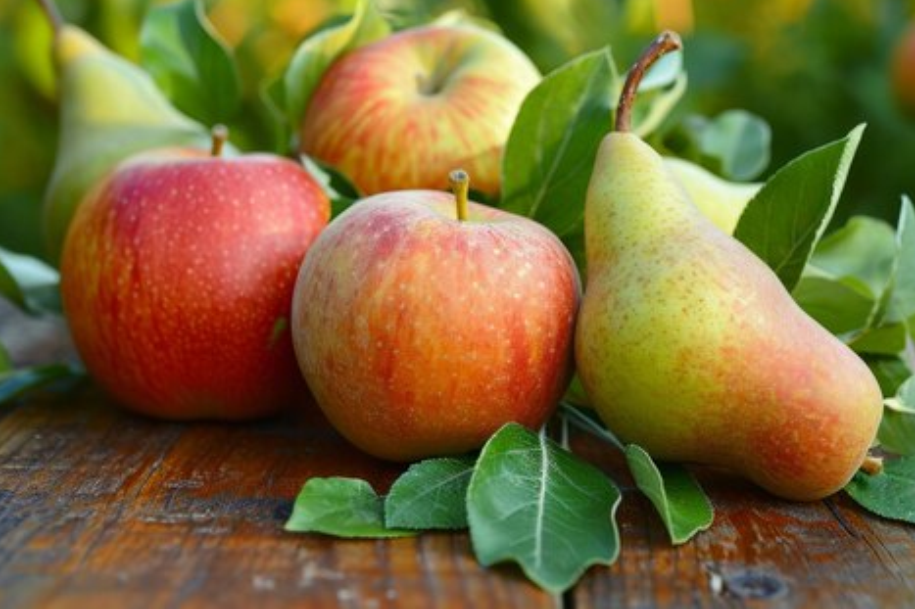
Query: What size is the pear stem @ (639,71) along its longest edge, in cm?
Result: 3.1cm
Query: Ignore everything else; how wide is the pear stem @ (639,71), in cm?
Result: 0.5cm
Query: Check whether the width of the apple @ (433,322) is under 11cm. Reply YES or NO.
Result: YES
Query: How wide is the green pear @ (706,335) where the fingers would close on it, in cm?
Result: 5.7cm
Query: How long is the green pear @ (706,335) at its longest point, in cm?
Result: 10.2cm
